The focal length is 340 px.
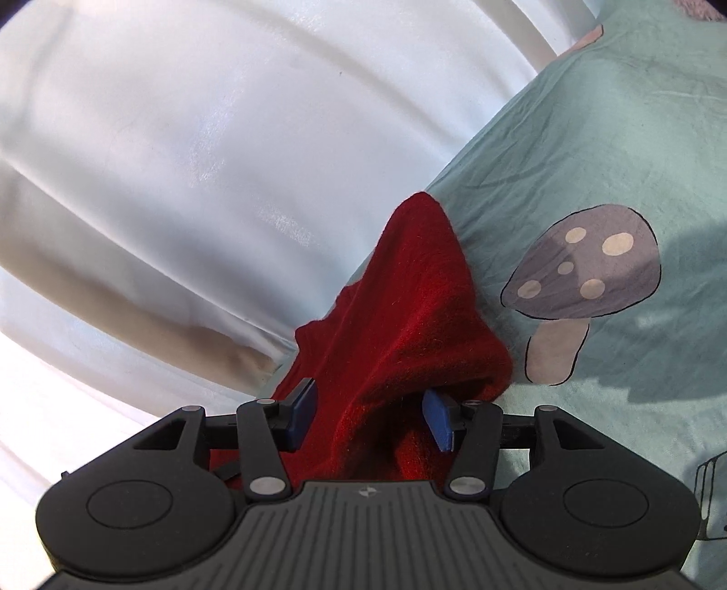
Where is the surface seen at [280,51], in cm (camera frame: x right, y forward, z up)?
(-8.9, 25.7, 25.7)

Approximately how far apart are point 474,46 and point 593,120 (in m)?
0.188

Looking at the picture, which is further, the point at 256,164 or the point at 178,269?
the point at 178,269

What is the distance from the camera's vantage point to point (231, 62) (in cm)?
25.3

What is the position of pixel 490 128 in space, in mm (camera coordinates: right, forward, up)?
(120, 288, 180)

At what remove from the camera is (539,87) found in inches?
9.33

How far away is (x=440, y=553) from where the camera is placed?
0.041 meters

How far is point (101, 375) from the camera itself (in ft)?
1.637

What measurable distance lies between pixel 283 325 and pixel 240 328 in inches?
2.55

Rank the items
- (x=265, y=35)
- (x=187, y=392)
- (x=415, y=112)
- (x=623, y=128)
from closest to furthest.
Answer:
(x=623, y=128) → (x=265, y=35) → (x=415, y=112) → (x=187, y=392)

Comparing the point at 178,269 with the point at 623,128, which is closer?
the point at 623,128

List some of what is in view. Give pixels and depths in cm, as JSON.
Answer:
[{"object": "white curtain", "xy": [227, 136], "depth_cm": 30.6}, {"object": "sheet", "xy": [614, 136], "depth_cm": 14.8}]

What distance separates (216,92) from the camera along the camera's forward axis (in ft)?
0.890

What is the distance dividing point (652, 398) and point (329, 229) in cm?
36.8

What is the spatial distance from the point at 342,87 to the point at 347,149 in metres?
0.071

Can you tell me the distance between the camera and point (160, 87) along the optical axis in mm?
250

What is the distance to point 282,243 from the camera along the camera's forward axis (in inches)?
15.81

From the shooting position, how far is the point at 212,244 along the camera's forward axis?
385mm
